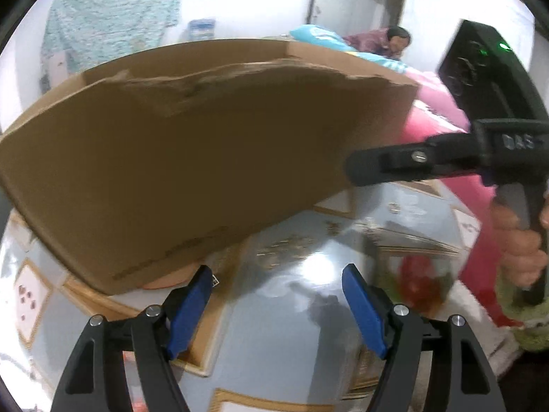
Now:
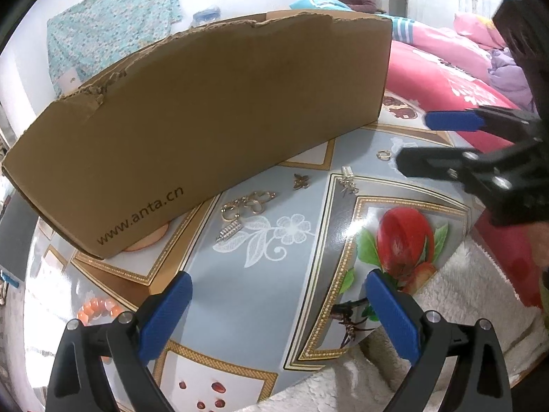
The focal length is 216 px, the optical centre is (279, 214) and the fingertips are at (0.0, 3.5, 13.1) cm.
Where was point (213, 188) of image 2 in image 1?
[248, 228]
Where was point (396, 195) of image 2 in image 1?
[409, 245]
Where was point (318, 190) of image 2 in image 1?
[348, 238]
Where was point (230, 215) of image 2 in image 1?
[271, 258]
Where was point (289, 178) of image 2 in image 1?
[321, 224]
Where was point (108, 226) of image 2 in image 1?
[131, 261]
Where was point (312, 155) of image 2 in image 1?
[337, 202]
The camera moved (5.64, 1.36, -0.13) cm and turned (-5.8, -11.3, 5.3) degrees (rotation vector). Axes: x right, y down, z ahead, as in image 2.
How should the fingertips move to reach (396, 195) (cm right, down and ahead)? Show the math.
Same point in image 1: (409, 245)
Lens distortion: too large to triangulate
Depth ~ 13.8 cm
Right of the camera ~ 8.4 cm
Down from the camera ~ -1.3 cm
Offset = (right, down, depth) - fingertips = (8.4, -1.3, 13.8) - (0.0, 3.5, 13.1) = (8.4, -4.8, 0.7) cm
Would the fingertips close on that exact spot? no
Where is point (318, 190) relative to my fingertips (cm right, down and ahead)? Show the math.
Same point in image 1: (348, 238)
Lens distortion: small
Corrected for the turn = (348, 238) rotated by (5.8, 11.3, -5.3) degrees = (399, 208)
Disparity in x = 399 - 318 = 81 px
Pixels from centre = 399 - 279 = 120 px
Depth = (focal length * move right - pixels from centre * move ahead) / disparity = (216 * 5.64 - 120 * (-0.13)) / 81 = (1218.24 - (-15.6)) / 81 = 1233.84 / 81 = 15.2 cm
Right of the camera = (x - centre x) * depth / focal length = (318 - 279) * 15.2 / 216 = 2.7 cm
Down from the camera = (y - centre y) * depth / focal length = (190 - 214) * 15.2 / 216 = -1.7 cm
Offset = (right, down, depth) - fingertips = (2.7, -1.7, 15.2) - (0.0, 3.5, 13.1) = (2.7, -5.2, 2.1) cm
Would the fingertips close on that exact spot? no
